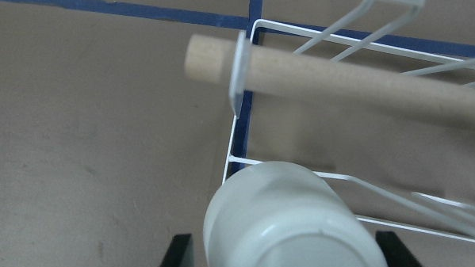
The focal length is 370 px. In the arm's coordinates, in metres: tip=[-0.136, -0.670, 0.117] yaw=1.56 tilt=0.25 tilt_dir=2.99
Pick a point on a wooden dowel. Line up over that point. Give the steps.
Wooden dowel: pixel (333, 78)
Where the gripper would land: (282, 246)
Error right in the image ≈ 0.010 m
Error up in the image ≈ 0.059 m
Image right, in the arm's axes = (cos(yaw), sin(yaw)) = (cos(1.56), sin(1.56)) = (0.011, 1.000)
Image up, in the arm's axes = (-sin(yaw), cos(yaw)) = (-1.000, 0.011)
Move = error right × image right + error up × image up = 0.010 × (0.011, 1.000) + 0.059 × (-1.000, 0.011) = (-0.059, 0.011) m
New position = tip + move = (-0.136, -0.670) + (-0.059, 0.011) = (-0.195, -0.659) m
Distance to move = √((-0.059)² + 0.011²) = 0.060 m
Already lined up (within 0.02 m)? 0.060 ≥ 0.02, so no
